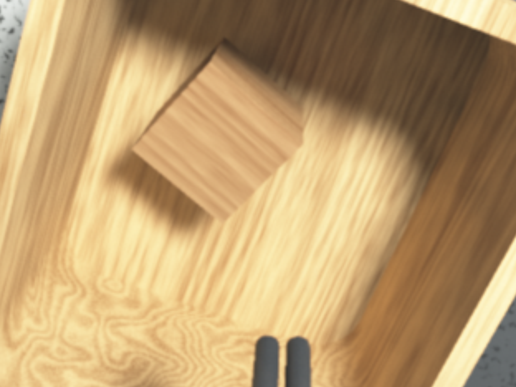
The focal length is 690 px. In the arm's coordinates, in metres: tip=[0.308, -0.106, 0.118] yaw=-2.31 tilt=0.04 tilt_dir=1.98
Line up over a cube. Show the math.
Cube: at (224, 131)
Where the gripper would land: (293, 152)
Offset right in the picture ≈ -0.020 m
Offset up in the picture ≈ 0.019 m
Picture right, in the arm's axes = (cos(yaw), sin(yaw)) = (cos(-2.31), sin(-2.31)) = (-0.674, -0.739)
Picture up, in the arm's axes = (-sin(yaw), cos(yaw)) = (0.739, -0.674)
Move = offset right × picture right + offset up × picture up = -0.020 × (-0.674, -0.739) + 0.019 × (0.739, -0.674) = (0.028, 0.002) m
New position = tip + move = (0.308, -0.106) + (0.028, 0.002) = (0.336, -0.104) m
Length of the move = √(0.028² + 0.002²) = 0.028 m
Already lined up (within 0.02 m)? 0.028 ≥ 0.02, so no
